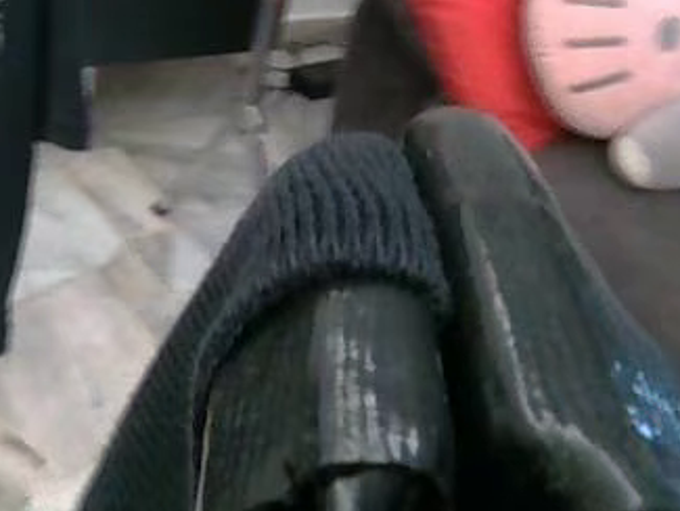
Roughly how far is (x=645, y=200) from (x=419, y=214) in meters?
1.055

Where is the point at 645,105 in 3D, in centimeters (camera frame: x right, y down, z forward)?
(36.3, -18.0, 104.6)

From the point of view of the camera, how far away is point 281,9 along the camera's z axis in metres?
1.148

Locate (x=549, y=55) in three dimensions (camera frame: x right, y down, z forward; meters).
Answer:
(0.251, -0.242, 1.041)

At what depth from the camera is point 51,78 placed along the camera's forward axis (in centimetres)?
82.1

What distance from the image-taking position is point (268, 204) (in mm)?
71

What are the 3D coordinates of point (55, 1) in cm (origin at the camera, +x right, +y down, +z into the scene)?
(-27.1, -24.3, 78.0)

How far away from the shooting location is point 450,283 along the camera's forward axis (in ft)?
0.221

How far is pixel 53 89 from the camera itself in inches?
32.42

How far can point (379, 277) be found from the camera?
63 millimetres

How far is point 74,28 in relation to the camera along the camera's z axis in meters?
0.802

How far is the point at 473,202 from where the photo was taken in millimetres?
73

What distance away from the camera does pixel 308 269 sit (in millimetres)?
63

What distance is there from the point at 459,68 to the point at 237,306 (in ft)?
3.594
